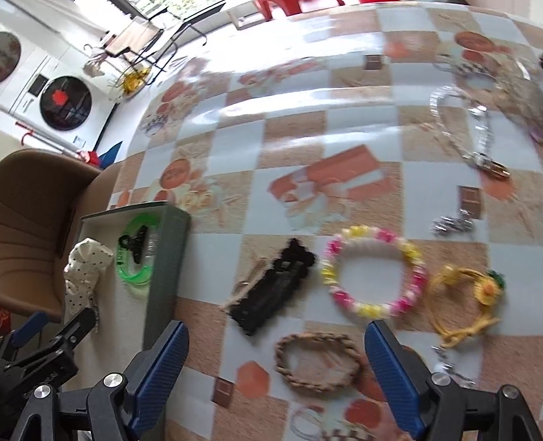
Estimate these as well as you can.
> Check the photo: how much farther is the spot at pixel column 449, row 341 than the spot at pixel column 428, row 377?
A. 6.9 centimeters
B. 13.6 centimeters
A
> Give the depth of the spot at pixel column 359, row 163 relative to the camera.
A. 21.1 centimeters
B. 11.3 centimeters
A
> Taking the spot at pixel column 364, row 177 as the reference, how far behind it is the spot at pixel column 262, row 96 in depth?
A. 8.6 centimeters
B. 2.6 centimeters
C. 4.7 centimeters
A
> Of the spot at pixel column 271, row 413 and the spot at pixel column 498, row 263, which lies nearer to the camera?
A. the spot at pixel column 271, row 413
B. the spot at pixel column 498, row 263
B
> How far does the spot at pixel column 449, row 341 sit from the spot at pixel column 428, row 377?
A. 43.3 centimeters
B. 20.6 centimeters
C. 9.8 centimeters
C
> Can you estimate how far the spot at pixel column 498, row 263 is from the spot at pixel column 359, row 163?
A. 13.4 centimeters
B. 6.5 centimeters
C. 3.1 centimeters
A
